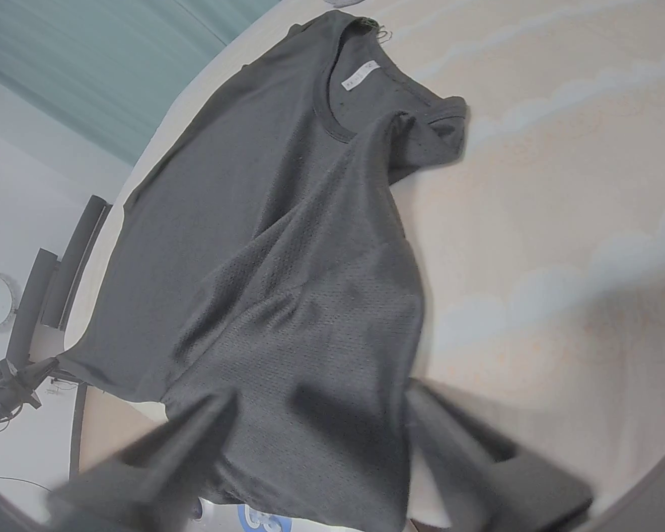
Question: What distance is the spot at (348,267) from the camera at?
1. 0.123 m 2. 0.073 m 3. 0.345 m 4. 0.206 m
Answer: 1. 0.123 m

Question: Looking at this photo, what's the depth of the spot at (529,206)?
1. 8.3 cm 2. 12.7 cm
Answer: 1. 8.3 cm

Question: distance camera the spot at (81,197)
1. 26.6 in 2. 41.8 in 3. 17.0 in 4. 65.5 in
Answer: 4. 65.5 in

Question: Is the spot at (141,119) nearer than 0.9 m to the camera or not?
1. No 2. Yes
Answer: 1. No

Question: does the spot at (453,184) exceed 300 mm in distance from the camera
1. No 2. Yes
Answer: 1. No

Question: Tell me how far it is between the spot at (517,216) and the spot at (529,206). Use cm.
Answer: 0.6 cm

